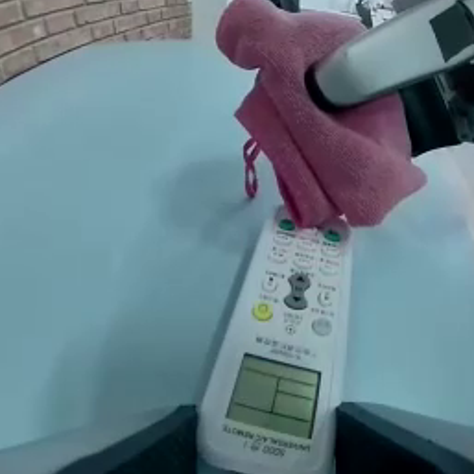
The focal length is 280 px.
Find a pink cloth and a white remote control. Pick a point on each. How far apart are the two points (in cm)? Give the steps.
Pink cloth: at (345, 165), depth ≈ 11.6 cm
White remote control: at (272, 397), depth ≈ 9.4 cm
Gap across the image ≈ 9.8 cm
Depth gap = 11.6 − 9.4 = 2.2 cm
Straight-line distance = √(gap across the image² + depth gap²) = √(9.8² + 2.2²) = 10.0 cm
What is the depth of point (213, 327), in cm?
12.8
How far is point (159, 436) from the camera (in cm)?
6.6
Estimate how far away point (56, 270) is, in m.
0.140
